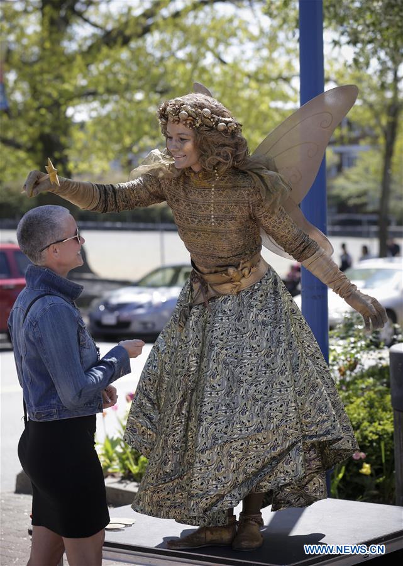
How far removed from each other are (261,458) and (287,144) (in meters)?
1.52

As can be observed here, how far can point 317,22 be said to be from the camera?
5.29 m

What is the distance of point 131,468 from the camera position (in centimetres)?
631

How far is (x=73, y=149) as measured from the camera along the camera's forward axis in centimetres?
2212

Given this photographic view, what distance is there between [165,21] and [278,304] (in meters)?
17.1

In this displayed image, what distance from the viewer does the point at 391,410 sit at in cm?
621

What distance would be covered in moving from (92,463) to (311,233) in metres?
1.67

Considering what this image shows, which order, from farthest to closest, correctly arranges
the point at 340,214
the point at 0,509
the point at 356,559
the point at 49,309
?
the point at 340,214 > the point at 0,509 > the point at 356,559 > the point at 49,309

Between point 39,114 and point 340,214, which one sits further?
point 340,214

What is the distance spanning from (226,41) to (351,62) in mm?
12358

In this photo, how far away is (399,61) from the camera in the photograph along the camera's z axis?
9125 millimetres

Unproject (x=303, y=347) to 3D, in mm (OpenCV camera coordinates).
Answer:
(471, 298, 4215)

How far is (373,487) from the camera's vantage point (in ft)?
18.6

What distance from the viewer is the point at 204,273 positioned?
4266 millimetres

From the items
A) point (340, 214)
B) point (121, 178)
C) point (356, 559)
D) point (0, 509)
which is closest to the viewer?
point (356, 559)

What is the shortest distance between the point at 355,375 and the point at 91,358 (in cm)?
391

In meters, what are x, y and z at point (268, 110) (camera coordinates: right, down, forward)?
(1.59, -4.12, 21.77)

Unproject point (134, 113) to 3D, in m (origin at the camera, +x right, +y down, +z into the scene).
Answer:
(-1.50, -3.82, 20.52)

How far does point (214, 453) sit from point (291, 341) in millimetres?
613

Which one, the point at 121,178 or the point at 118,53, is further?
the point at 121,178

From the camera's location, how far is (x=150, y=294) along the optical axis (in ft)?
55.2

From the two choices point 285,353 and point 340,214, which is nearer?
point 285,353

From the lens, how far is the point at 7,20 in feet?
68.6
